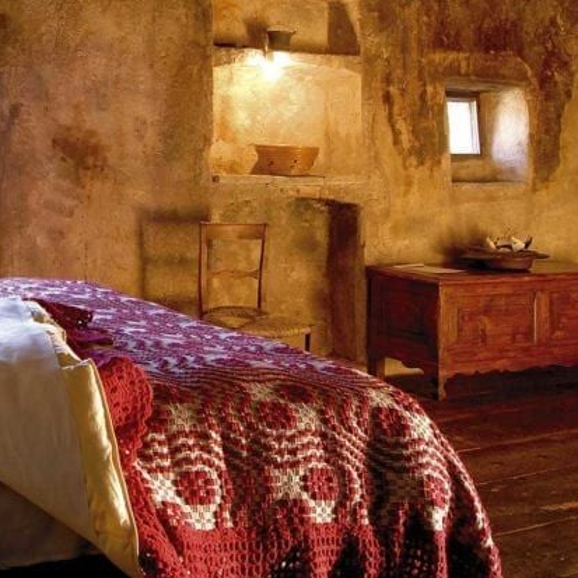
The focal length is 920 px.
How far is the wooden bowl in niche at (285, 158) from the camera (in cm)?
514.5
